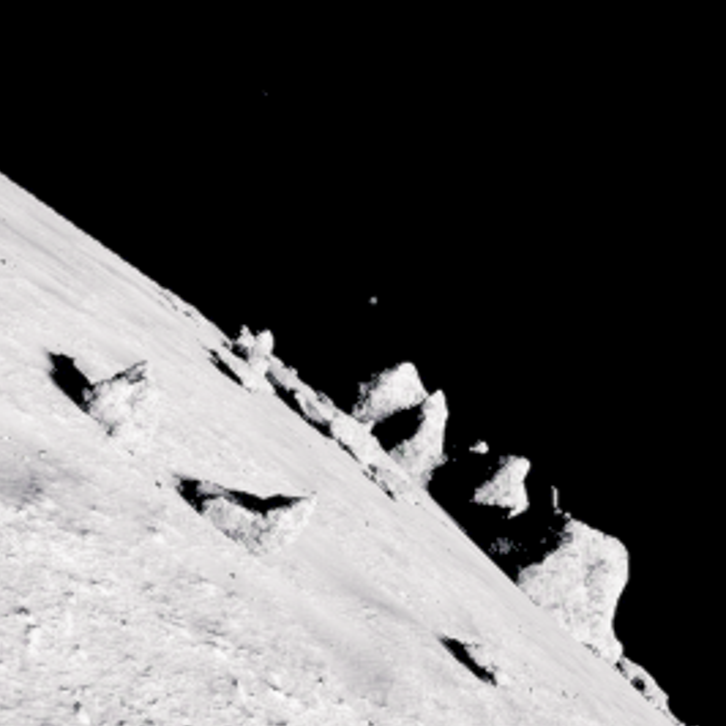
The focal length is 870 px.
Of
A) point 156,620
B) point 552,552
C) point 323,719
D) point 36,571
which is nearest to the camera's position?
point 36,571

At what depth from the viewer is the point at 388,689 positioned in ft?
15.7

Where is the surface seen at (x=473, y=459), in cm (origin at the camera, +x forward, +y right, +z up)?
(2662, 347, -308)

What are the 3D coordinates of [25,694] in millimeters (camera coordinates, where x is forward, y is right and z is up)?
(2455, -923, -926)

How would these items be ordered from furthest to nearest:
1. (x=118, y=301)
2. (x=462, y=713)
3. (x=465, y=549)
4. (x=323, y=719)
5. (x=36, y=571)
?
(x=465, y=549), (x=118, y=301), (x=462, y=713), (x=323, y=719), (x=36, y=571)

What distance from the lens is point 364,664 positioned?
16.0 feet

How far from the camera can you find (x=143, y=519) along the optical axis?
14.7 ft

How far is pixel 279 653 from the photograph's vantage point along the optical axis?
4.11 metres

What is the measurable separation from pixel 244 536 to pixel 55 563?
2.01 metres

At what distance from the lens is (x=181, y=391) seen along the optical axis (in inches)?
343

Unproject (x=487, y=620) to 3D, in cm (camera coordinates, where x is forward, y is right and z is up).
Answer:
(973, 143, -297)

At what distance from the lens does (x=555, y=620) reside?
63.5 feet

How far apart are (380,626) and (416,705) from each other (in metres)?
1.09

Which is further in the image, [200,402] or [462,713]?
[200,402]

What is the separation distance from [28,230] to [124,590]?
8.30 m

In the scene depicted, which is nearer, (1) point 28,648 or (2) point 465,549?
(1) point 28,648

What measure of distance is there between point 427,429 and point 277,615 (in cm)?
2047

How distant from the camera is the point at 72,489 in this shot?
4168 mm

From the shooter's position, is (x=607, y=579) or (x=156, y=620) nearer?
(x=156, y=620)

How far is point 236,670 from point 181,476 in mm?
2363

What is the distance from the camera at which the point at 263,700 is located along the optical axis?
3.51m

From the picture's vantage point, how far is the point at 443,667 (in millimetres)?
6166

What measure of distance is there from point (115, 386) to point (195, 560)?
153cm
